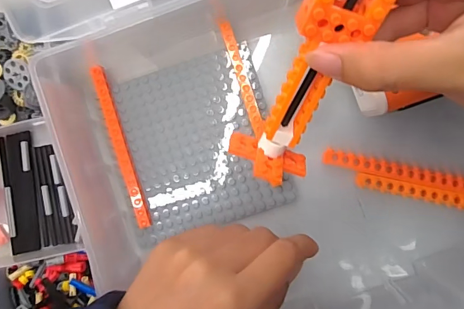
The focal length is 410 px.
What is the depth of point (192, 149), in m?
0.30
